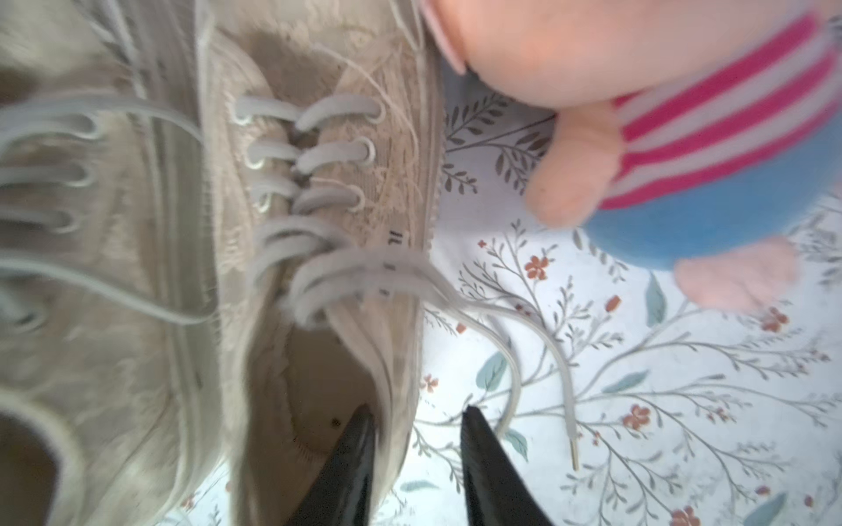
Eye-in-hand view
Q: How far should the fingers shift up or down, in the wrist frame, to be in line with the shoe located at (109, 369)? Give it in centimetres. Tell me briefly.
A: That's 1.1 cm up, gripper frame.
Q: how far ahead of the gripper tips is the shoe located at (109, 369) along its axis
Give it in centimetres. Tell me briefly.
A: Approximately 1.0 cm.
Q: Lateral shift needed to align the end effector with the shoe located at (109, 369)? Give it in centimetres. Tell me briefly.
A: Should be 10.6 cm to the left.
